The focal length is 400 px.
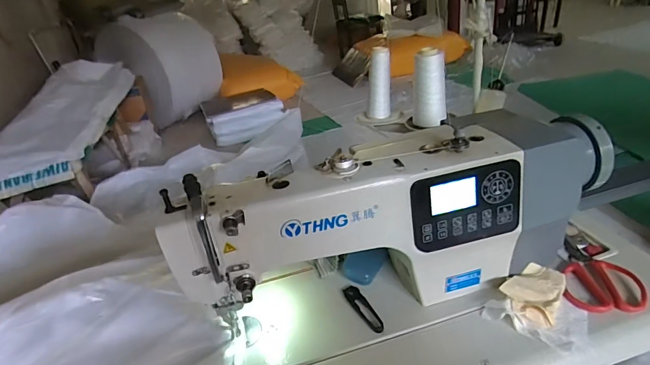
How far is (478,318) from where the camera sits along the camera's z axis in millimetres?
562

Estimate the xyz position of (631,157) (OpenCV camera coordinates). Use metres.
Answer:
(1.562, -0.125, 2.035)

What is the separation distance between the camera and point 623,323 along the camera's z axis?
529mm

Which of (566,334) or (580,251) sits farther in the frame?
(580,251)

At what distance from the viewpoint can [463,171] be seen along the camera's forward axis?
0.490m

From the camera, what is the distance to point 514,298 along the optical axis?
0.558 meters

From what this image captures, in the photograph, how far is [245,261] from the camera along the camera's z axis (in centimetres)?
48.8

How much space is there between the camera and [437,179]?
19.33 inches

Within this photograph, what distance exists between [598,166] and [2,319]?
2.746 ft

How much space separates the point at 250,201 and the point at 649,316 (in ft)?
1.794

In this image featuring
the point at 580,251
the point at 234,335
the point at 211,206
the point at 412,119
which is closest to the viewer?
the point at 211,206

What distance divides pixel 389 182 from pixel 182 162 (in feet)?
6.420

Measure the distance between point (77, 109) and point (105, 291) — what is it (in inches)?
84.37

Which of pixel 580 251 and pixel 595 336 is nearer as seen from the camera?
pixel 595 336

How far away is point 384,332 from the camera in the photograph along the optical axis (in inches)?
22.10

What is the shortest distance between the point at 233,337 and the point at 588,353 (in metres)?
0.475

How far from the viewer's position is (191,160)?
7.428 ft

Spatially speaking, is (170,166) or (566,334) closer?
(566,334)

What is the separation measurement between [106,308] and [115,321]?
0.026 meters

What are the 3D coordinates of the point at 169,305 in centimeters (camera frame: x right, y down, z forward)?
(-23.6, 18.7, 60.7)

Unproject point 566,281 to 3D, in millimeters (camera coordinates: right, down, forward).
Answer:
(355, 146, 590)

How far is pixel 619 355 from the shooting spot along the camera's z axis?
1.681ft

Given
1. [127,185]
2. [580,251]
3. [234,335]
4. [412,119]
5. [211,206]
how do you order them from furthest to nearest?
[127,185] > [412,119] > [580,251] > [234,335] > [211,206]
